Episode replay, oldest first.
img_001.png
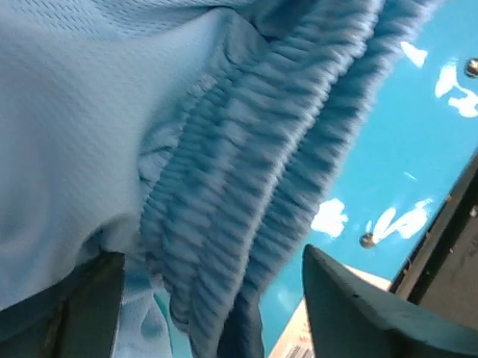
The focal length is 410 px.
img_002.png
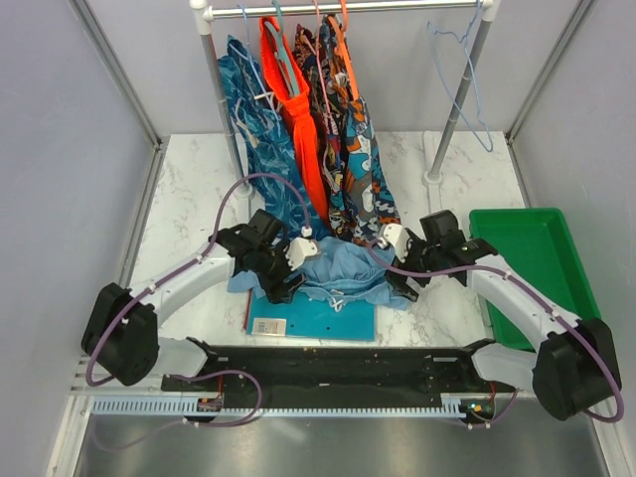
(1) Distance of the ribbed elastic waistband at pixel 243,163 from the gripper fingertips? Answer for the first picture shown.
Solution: 4.7 centimeters
